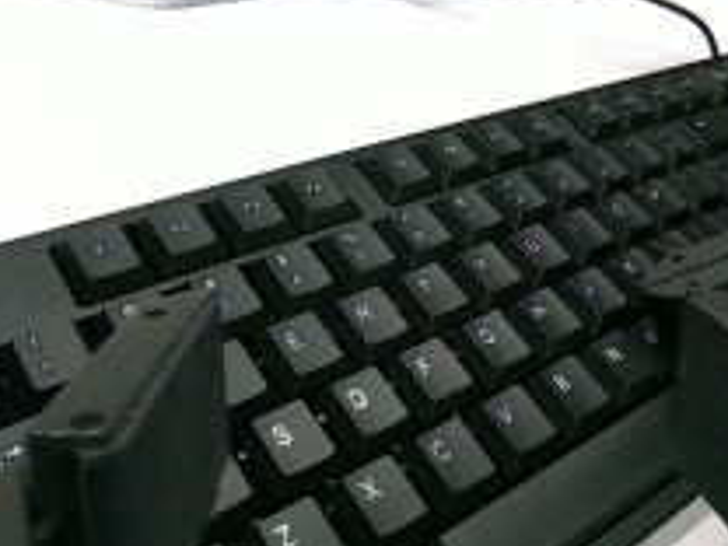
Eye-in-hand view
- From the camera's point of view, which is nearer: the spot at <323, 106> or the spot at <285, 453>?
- The spot at <285, 453>.
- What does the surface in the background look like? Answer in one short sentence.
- It is a bright, white, mostly bare surface.
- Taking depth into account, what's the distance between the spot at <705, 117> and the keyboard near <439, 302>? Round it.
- 0.16 m.
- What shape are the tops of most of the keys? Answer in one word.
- Square
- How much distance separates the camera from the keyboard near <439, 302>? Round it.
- 0.19 m.
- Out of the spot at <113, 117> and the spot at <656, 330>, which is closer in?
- The spot at <656, 330>.
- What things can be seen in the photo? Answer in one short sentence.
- A black keyboard, part of a black cable, and two dark gripper fingers are in view.
